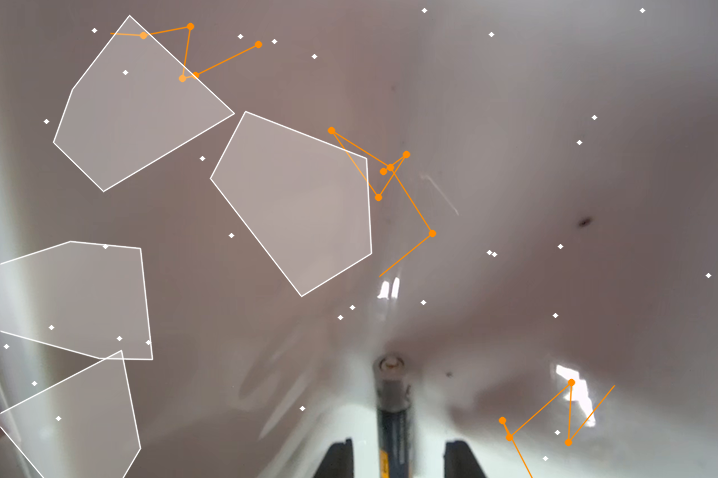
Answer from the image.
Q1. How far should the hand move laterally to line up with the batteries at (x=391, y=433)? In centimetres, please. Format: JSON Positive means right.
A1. {"right_cm": -0.1}

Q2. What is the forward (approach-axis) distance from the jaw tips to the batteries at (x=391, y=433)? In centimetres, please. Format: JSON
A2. {"result_cm": 0.9}

